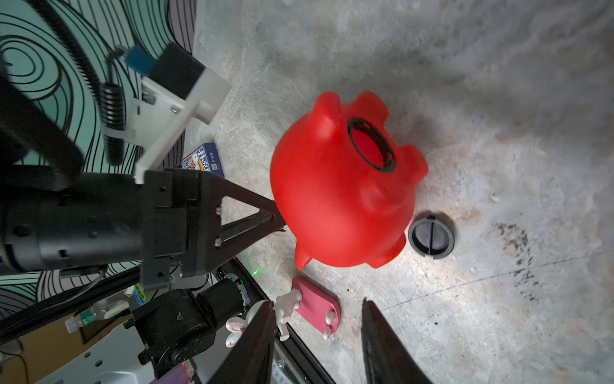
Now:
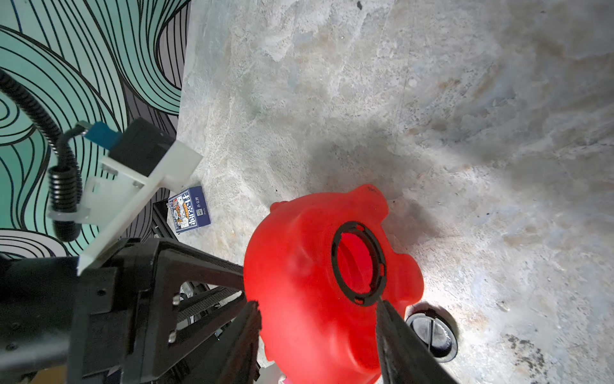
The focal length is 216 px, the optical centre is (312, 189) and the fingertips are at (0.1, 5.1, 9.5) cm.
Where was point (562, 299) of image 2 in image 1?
[543, 181]
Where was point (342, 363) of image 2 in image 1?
[374, 207]
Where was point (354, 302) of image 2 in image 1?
[370, 165]
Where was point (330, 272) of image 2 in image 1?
[350, 143]
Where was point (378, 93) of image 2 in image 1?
[384, 21]
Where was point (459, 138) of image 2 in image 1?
[457, 50]
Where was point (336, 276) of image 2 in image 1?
[355, 148]
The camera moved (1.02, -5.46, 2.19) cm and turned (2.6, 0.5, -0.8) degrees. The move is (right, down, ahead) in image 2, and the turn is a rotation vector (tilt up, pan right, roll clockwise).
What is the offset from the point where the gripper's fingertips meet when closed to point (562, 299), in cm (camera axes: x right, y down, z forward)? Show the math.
Same point in image 1: (543, 181)
Lens distortion: small
With the camera's turn undone = (543, 181) rotated by (-2.6, -0.5, 0.8) degrees = (539, 194)
Parallax in y = 194 - 299 = -105 px
Pixels from centre = 194 - 189 = 5 px
Depth = (focal length * move down - pixels from centre * move ahead) / parallax = (216 * (-5.46) - 5 * 2.19) / (-105) = (-1179.36 - 10.95) / (-105) = -1190.31 / (-105) = 11.3 cm
Right of the camera ~ 13.1 cm
Down from the camera ~ 5.4 cm
Offset = (right, down, depth) - fingertips = (13.1, 5.4, 11.3) - (0.1, 5.1, 9.5) = (13.0, 0.3, 1.8) cm
Between the fingers? no
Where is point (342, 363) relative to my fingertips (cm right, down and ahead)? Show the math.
Same point in image 1: (374, 207)
Lens distortion: small
With the camera's turn undone = (374, 207) rotated by (-2.6, -0.5, 0.8) degrees = (372, 218)
Parallax in y = 218 - 363 = -145 px
Pixels from centre = 218 - 189 = 29 px
Depth = (focal length * move down - pixels from centre * move ahead) / parallax = (216 * (-5.46) - 29 * 2.19) / (-145) = (-1179.36 - 63.51) / (-145) = -1242.87 / (-145) = 8.6 cm
Right of the camera ~ 1.2 cm
Down from the camera ~ 6.4 cm
Offset = (right, down, depth) - fingertips = (1.2, 6.4, 8.6) - (0.1, 5.1, 9.5) = (1.1, 1.3, -0.9) cm
Between the fingers? yes
